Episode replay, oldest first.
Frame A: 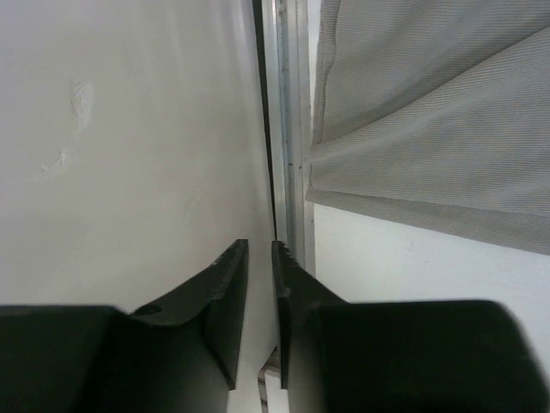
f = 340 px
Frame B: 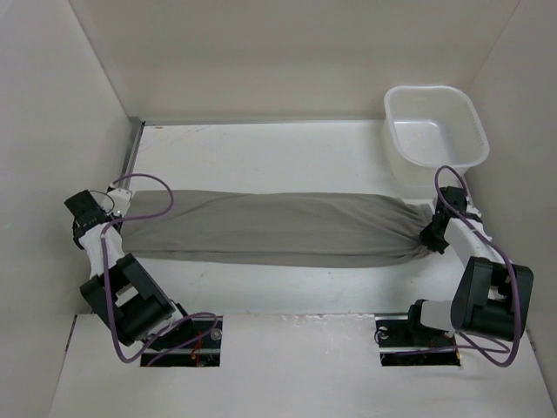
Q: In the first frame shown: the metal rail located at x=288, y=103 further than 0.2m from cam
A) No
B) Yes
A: B
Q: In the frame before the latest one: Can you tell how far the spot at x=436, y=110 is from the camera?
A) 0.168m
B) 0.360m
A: A
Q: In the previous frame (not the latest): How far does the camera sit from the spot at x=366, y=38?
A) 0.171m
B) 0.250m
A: A
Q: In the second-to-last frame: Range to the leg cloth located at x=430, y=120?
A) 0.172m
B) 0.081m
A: A
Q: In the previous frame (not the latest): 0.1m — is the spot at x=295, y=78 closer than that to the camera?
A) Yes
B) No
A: B
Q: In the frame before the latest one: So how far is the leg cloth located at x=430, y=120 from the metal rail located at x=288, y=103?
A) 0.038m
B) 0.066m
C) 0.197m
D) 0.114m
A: D
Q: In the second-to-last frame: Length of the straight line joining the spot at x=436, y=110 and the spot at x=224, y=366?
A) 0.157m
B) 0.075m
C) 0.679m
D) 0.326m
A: A
